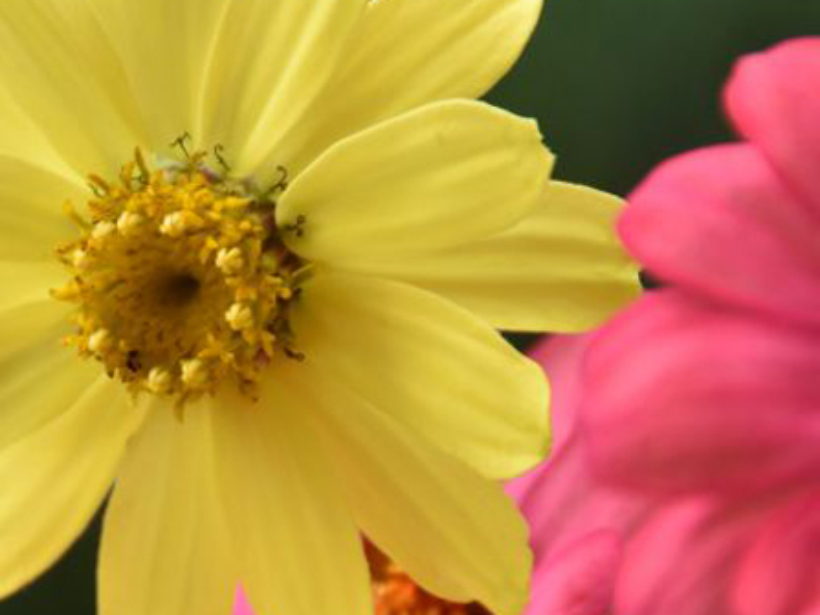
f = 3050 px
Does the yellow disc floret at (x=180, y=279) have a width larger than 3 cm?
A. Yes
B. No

B

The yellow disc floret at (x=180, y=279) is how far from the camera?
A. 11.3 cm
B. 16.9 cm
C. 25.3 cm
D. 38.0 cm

B

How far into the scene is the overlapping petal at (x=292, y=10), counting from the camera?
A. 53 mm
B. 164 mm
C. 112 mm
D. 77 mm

B

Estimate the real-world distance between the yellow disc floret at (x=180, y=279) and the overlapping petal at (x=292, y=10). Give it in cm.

1.6 cm.

